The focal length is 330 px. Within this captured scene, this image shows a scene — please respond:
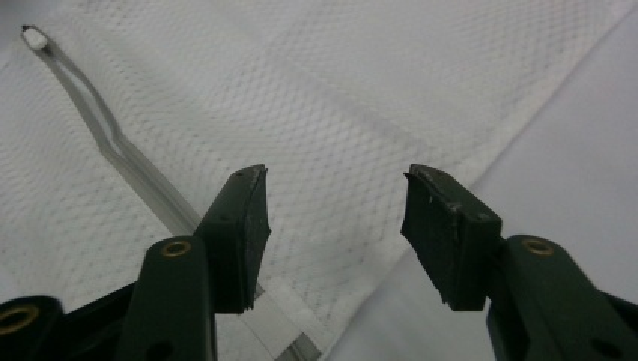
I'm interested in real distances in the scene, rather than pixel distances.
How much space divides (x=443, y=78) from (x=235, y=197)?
0.506ft

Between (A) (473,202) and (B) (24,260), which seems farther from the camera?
(B) (24,260)

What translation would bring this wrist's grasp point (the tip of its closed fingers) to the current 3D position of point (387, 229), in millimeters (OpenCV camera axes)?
(23, 16, 38)

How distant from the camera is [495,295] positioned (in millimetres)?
70

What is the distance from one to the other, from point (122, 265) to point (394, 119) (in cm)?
15.7

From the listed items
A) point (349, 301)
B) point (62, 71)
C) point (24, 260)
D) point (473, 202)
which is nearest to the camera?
point (473, 202)

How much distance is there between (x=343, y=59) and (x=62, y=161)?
0.175m

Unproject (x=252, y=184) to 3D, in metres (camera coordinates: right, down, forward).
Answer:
(-0.018, 0.001, 0.090)

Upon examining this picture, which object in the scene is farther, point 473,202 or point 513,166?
point 513,166

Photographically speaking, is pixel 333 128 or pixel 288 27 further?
pixel 288 27

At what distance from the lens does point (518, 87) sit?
0.182 meters

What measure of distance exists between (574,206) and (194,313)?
0.175m

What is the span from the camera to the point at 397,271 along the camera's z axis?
0.146 m

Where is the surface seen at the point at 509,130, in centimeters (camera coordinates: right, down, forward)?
(10.2, -2.7, 17.3)

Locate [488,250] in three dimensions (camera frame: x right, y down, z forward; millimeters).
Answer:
(37, 15, 72)

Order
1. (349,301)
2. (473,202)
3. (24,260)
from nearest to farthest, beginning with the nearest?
(473,202), (349,301), (24,260)

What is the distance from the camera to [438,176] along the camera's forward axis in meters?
0.090

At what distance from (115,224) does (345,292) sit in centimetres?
12.1

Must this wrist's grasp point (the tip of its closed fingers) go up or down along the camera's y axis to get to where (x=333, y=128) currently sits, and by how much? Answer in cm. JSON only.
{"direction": "up", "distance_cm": 3.5}

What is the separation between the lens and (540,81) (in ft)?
0.599

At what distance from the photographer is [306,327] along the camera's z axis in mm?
139

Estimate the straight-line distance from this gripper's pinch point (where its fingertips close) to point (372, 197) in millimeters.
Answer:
49

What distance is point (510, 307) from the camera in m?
0.063

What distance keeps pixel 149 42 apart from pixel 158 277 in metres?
0.215

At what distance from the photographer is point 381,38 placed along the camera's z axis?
20.5cm

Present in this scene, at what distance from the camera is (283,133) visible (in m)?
0.182

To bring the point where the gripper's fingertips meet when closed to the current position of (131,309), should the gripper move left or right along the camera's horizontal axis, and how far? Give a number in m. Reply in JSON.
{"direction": "left", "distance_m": 0.040}
